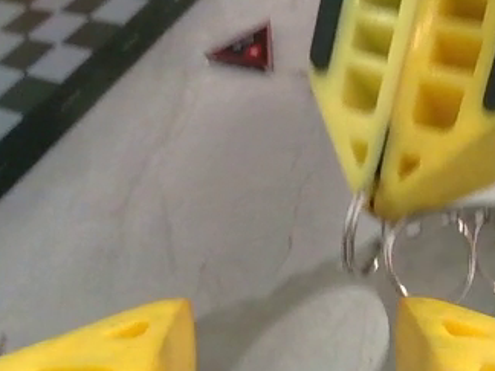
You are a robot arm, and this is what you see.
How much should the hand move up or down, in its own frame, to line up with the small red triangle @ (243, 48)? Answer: 109 millimetres down
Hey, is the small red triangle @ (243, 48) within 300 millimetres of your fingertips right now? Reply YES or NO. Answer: NO
